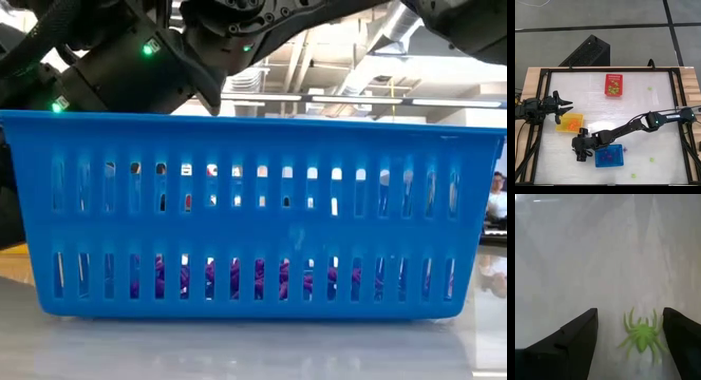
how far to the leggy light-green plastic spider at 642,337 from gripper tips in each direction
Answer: right: 5mm; down: 13mm; back: 6mm
